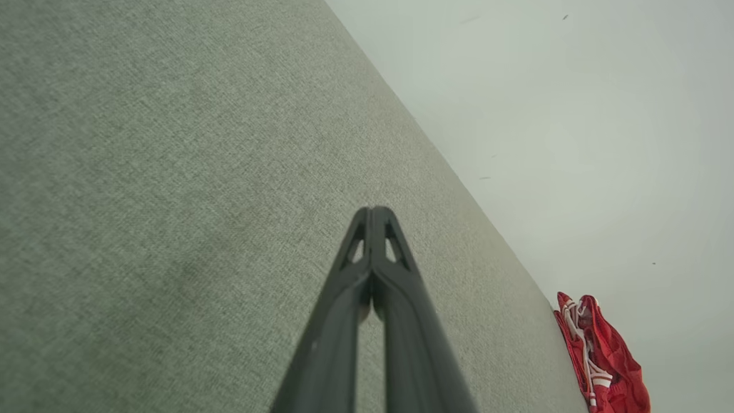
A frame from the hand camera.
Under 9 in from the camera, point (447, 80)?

no

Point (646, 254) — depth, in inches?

26.7 in or so.

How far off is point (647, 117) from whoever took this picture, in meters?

Maybe 0.531 m.

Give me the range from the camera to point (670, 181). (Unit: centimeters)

Looks like 58.5 cm.

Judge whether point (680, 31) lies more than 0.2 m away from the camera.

yes

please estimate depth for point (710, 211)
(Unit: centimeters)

It's 60.4 cm away.

